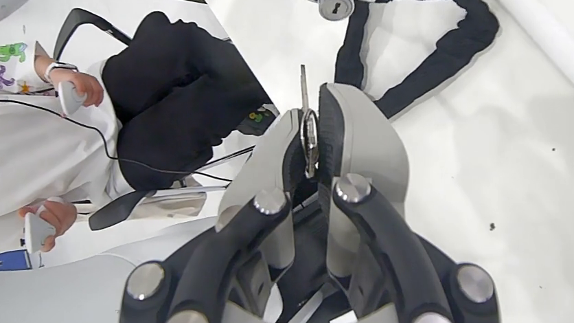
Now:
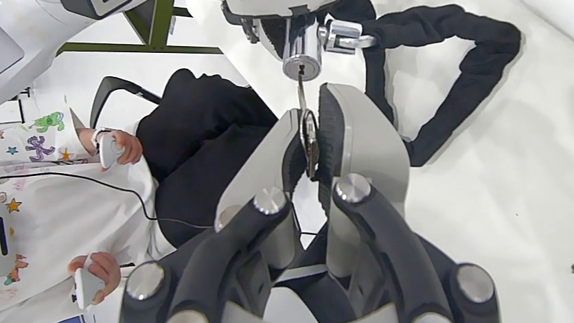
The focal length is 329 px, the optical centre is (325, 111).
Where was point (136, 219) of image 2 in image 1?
[96, 157]
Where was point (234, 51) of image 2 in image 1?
[217, 2]
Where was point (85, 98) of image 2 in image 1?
[47, 30]
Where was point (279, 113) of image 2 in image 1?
[254, 66]
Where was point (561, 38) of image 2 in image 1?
[517, 27]
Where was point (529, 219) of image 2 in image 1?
[465, 183]
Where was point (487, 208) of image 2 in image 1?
[431, 171]
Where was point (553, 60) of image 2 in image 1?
[507, 46]
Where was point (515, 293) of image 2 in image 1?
[445, 245]
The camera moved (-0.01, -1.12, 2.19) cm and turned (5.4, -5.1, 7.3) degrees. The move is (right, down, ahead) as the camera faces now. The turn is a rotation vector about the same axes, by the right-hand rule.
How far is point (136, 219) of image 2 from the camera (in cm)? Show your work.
Match in image 1: (96, 157)
Lens distortion: small
With the camera's turn undone = (96, 157) rotated by (-5.4, 5.1, -7.3) degrees = (142, 212)
Shift in y = 212 - 219 = -7 px, too small to triangulate
Depth by eye ~ 76.8 cm
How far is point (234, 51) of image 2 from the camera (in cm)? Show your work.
Match in image 1: (217, 2)
Lens distortion: small
With the camera's turn undone = (217, 2) rotated by (-5.4, 5.1, -7.3) degrees = (240, 50)
Shift in x = 240 - 234 = 6 px, too small to triangulate
Depth by eye ~ 49.1 cm
